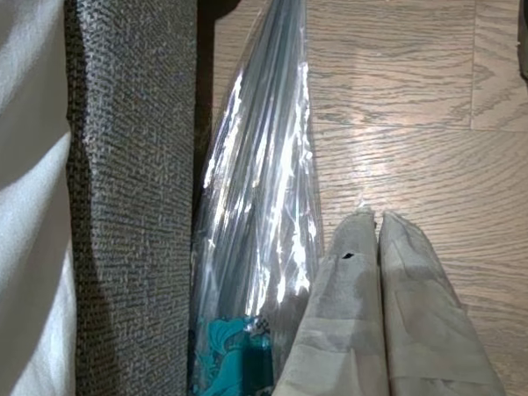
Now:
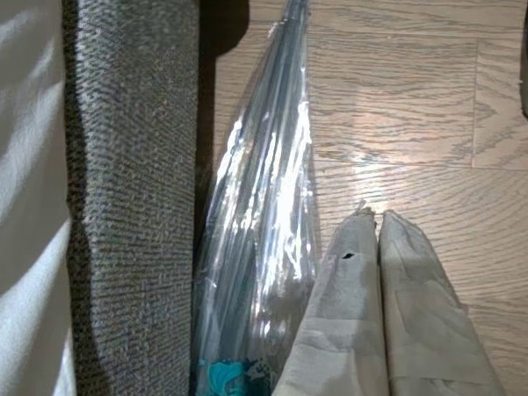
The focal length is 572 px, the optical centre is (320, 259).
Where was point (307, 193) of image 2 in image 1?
[305, 155]
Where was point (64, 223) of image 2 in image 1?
[64, 135]
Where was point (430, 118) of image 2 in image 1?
[428, 80]
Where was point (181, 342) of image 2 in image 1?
[180, 291]
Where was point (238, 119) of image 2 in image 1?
[237, 81]
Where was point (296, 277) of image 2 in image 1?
[295, 236]
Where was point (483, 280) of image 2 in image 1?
[482, 242]
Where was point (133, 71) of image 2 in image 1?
[132, 1]
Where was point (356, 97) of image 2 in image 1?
[354, 59]
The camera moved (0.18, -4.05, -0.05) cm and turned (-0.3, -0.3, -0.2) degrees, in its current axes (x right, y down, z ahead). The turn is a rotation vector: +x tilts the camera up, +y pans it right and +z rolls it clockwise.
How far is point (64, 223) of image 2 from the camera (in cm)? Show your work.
Match in image 1: (64, 135)
Lens distortion: small
Without the rotation = (64, 135) rotated by (0.3, 0.3, 0.2) degrees = (68, 131)
Parallax in y = 131 - 223 = -92 px
Pixels from centre = 131 - 259 = -128 px
Depth = (focal length * move down - pixels from centre * move ahead) / parallax = (572 * (-4.05) - (-128) * (-0.05)) / (-92) = (-2316.6 - 6.4) / (-92) = -2323 / (-92) = 25.2 cm
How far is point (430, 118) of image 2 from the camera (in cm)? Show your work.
Match in image 1: (428, 80)
Lens distortion: small
Without the rotation = (428, 80) rotated by (0.3, 0.3, 0.2) degrees = (432, 77)
Parallax in y = 77 - 118 = -41 px
Pixels from centre = 77 - 259 = -182 px
Depth = (focal length * move down - pixels from centre * move ahead) / parallax = (572 * (-4.05) - (-182) * (-0.05)) / (-41) = (-2316.6 - 9.1) / (-41) = -2325.7 / (-41) = 56.7 cm
